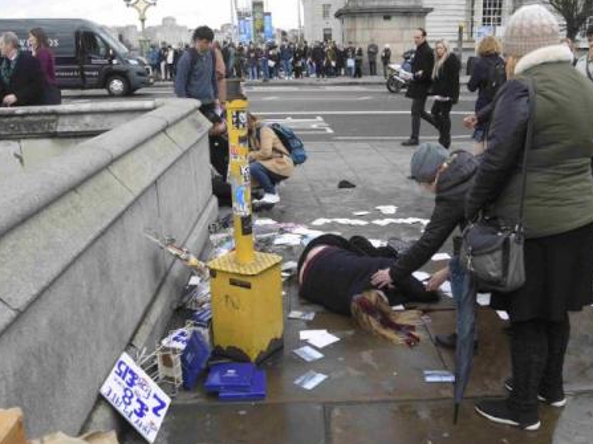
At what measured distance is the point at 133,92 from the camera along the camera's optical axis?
2406 cm

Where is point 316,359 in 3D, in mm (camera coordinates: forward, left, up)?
(4158, -127, -878)

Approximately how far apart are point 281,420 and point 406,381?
0.84 meters

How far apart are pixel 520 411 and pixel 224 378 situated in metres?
1.64

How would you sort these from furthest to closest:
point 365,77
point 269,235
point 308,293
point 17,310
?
point 365,77
point 269,235
point 308,293
point 17,310

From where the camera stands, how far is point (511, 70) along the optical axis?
3165 mm

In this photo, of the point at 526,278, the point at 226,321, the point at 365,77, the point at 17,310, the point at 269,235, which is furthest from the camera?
the point at 365,77

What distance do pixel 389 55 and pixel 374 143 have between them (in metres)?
19.0

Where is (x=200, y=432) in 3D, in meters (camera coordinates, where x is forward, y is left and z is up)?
(3.38, 0.49, -1.08)

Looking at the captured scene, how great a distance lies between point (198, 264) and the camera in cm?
449

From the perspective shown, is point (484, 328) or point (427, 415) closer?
point (427, 415)

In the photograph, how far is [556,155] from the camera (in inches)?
115

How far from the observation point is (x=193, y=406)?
3626 mm

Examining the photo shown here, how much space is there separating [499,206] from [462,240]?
0.30m

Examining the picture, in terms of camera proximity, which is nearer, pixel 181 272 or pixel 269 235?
pixel 181 272

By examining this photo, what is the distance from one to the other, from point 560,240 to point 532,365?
685mm

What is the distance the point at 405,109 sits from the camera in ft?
61.9

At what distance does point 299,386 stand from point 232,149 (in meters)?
1.46

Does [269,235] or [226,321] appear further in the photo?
[269,235]

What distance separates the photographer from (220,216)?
757 centimetres

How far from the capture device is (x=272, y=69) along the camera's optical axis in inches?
1346

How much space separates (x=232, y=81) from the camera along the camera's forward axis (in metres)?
4.01

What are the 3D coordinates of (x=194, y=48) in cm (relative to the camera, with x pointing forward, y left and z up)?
(843, 127, 217)
